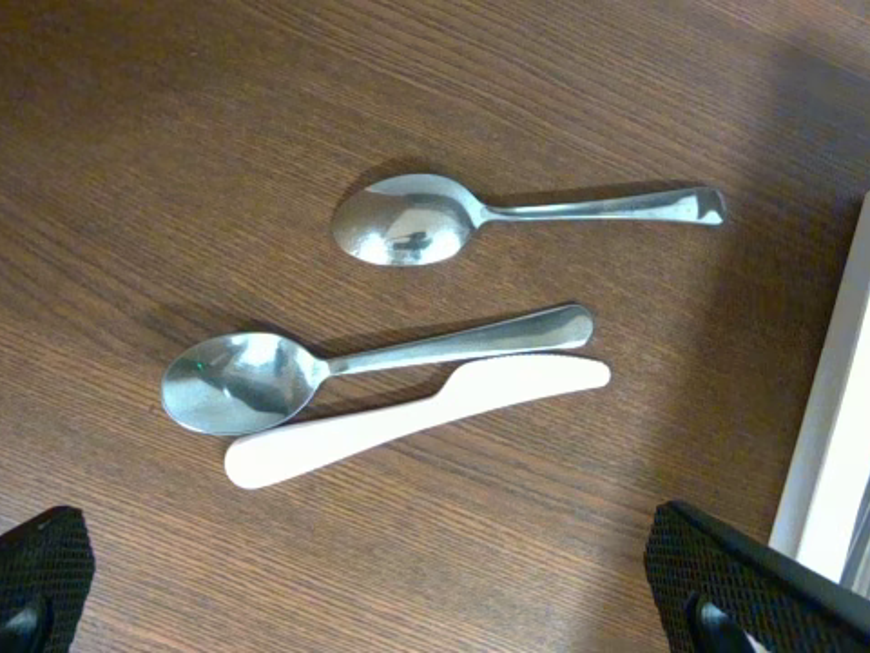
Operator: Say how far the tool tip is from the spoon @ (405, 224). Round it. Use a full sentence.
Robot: The spoon @ (405, 224) lies roughly 19 cm from the fingertips.
